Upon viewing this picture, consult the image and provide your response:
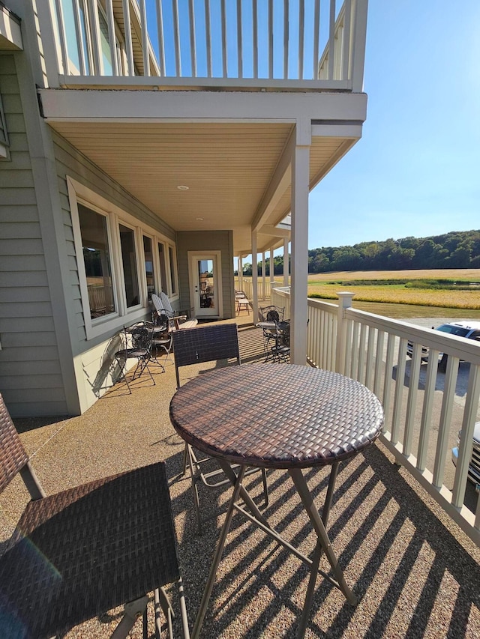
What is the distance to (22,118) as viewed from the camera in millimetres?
2336

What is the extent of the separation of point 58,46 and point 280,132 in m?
2.10

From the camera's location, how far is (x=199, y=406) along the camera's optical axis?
1198 mm

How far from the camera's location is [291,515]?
1.51 m

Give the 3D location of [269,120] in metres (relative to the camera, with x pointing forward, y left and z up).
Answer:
(2.43, -0.27, 1.81)

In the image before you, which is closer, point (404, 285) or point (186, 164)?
point (186, 164)

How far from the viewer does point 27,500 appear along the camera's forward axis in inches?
67.0

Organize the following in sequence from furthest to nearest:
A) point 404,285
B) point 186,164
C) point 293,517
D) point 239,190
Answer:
point 404,285
point 239,190
point 186,164
point 293,517

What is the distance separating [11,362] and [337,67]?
14.3 ft

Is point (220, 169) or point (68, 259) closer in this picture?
point (68, 259)

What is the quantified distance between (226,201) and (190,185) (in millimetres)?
1049

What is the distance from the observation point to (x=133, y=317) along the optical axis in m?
4.40

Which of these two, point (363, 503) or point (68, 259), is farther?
point (68, 259)

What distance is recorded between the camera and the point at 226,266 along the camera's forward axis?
8.02 m

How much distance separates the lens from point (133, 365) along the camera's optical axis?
13.9ft

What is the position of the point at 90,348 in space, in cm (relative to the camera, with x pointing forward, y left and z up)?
(299, 168, -33)

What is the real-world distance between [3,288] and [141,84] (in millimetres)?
2257

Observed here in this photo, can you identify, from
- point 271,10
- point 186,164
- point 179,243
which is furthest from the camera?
point 179,243

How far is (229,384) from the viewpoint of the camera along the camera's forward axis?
4.66 feet

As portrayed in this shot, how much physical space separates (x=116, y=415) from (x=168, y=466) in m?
1.08

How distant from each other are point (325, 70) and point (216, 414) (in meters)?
3.74

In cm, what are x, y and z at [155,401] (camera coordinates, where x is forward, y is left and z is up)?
(300, 95, -93)

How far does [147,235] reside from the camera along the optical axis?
537cm
